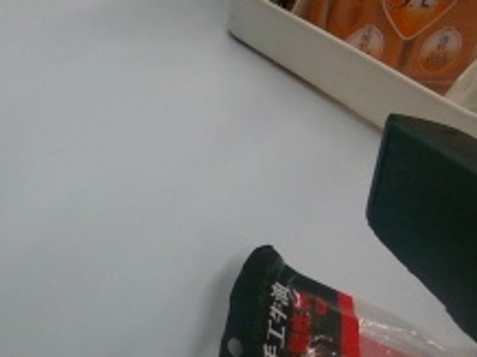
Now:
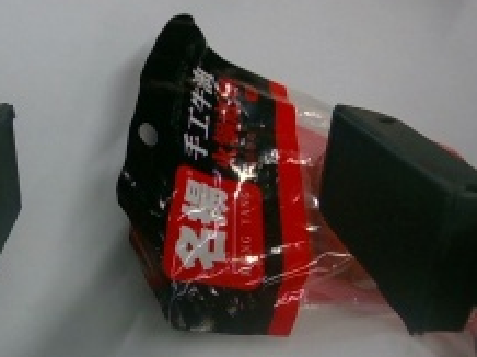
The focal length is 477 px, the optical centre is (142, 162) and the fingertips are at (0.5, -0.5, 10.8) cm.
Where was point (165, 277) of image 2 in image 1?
out of view
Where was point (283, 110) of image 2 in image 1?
[348, 323]
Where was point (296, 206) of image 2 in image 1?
out of view
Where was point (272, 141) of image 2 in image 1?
[338, 354]
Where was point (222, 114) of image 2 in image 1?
[295, 325]
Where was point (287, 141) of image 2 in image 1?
[351, 353]
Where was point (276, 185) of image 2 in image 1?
out of view
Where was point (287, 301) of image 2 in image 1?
out of view
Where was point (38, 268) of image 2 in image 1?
out of view
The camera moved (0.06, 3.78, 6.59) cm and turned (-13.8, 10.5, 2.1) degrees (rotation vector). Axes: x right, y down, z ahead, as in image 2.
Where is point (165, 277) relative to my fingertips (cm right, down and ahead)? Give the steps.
Match in image 1: out of view, so can't triangulate
Depth ≈ 14.1 cm
Right of the camera = (x − centre x) × depth / focal length = (165 − 142) × 14.1 / 477 = 0.7 cm
Down from the camera = (y − centre y) × depth / focal length = (277 − 162) × 14.1 / 477 = 3.4 cm
Offset = (right, down, depth) − fingertips = (0.7, 3.4, 14.1) − (0.5, -0.5, 10.8) = (0.2, 3.9, 3.3) cm
Between the fingers? no
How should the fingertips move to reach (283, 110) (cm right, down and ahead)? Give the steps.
Match in image 1: (348, 323)
Lens distortion: small
Corrected for the turn = (348, 323) rotated by (13.8, -10.5, -2.1) degrees = (247, 191)
Shift in y = 191 − 110 = 81 px
Pixels from centre = 191 − 162 = 29 px
Depth = (focal length × move down − pixels from centre × move ahead) / shift = (477 × 3.78 − 29 × 6.59) / 81 = (1803.06 − 191.11) / 81 = 1611.95 / 81 = 19.9 cm
Right of the camera = (x − centre x) × depth / focal length = (283 − 142) × 19.9 / 477 = 5.9 cm
Down from the camera = (y − centre y) × depth / focal length = (110 − 162) × 19.9 / 477 = -2.2 cm
Offset = (right, down, depth) − fingertips = (5.9, -2.2, 19.9) − (0.5, -0.5, 10.8) = (5.4, -1.7, 9.1) cm
Between the fingers? no
